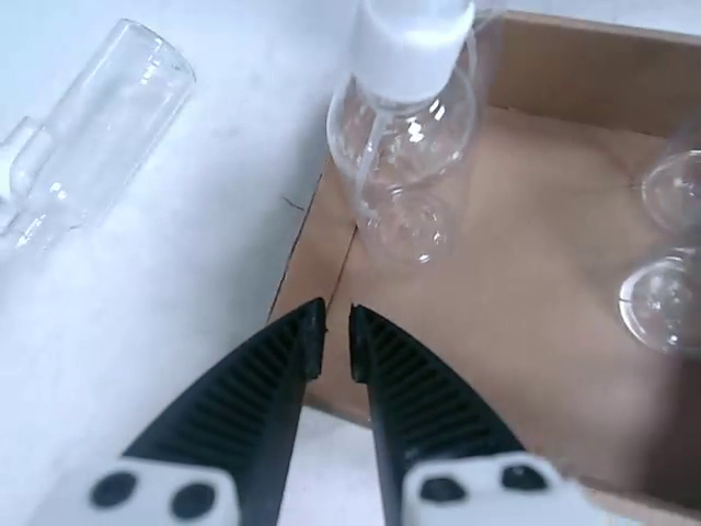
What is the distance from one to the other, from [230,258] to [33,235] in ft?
0.350

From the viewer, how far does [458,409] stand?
97mm

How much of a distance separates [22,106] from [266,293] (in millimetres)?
189

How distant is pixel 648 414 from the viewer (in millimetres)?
175

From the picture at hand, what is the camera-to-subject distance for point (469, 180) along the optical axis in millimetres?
214

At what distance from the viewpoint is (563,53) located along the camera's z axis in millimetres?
184

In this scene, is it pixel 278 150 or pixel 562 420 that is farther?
pixel 278 150

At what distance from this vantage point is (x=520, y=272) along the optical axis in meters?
0.199

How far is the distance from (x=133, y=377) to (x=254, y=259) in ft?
0.238

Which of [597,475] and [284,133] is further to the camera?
[284,133]

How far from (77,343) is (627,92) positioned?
0.830ft

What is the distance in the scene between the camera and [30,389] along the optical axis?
220mm

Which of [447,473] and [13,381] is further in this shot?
[13,381]

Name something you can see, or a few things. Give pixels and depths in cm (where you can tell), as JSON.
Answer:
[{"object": "capped bottle", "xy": [411, 98]}, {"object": "cardboard box", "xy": [526, 274], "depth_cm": 19.8}]

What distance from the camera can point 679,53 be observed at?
0.541 feet

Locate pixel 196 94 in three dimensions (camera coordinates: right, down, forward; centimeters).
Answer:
(-8.6, -8.8, 26.0)

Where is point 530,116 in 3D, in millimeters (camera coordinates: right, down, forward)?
(74, -64, 217)

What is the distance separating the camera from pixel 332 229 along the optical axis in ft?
0.629
